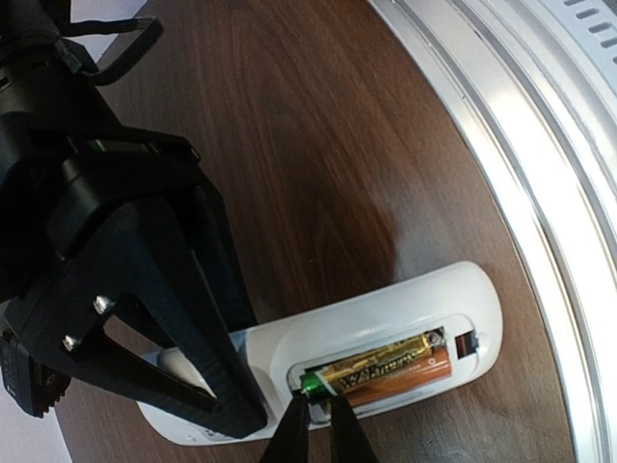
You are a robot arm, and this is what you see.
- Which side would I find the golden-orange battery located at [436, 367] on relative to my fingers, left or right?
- Right
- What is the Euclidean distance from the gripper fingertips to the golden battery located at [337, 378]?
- 12 millimeters
